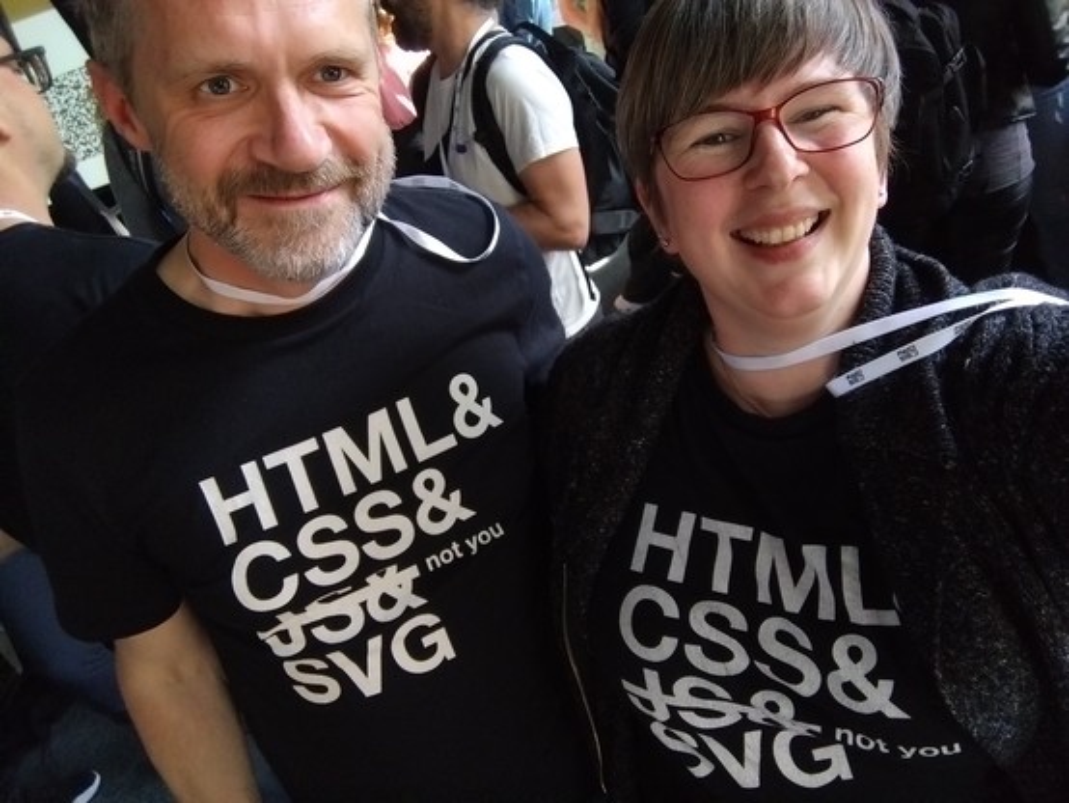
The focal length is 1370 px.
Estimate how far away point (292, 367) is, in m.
1.402
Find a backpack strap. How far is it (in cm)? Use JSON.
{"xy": [487, 109], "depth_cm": 217.2}
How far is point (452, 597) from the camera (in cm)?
148.8
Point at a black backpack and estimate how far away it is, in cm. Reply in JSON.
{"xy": [587, 120], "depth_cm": 236.5}
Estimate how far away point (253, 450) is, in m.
1.393
